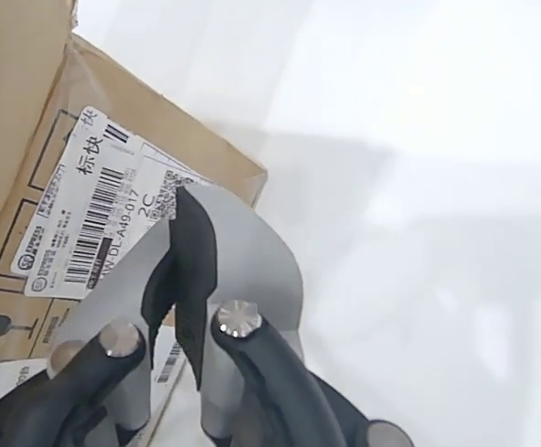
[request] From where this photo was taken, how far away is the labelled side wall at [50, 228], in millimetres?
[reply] 168
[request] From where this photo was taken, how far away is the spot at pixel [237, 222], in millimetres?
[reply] 105
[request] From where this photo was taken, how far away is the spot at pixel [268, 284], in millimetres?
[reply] 98
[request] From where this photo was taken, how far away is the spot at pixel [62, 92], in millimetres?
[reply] 152
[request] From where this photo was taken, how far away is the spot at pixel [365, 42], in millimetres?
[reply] 269
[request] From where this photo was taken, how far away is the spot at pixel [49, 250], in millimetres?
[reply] 171
